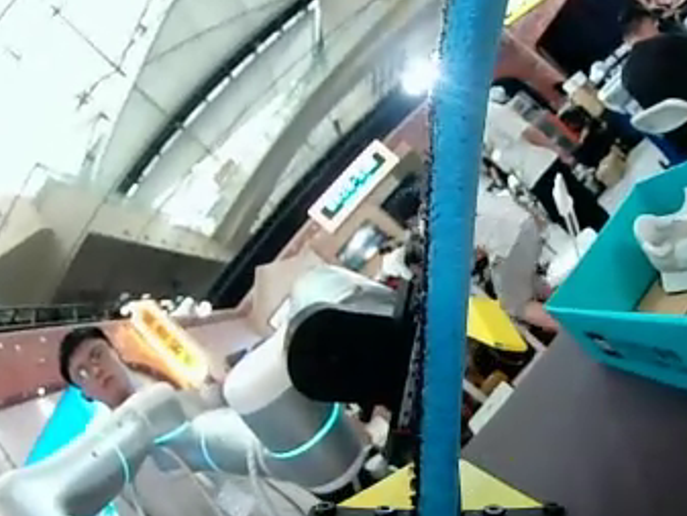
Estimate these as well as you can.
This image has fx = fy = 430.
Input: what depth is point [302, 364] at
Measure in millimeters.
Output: 284 mm
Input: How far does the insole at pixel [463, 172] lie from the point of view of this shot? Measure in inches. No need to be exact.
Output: 2 in
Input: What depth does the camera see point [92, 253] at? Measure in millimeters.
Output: 5278 mm
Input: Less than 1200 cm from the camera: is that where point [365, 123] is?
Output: yep
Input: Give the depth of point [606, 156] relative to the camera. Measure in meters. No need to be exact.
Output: 4.12 m
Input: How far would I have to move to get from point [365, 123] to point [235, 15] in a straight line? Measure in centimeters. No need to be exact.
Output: 319 cm
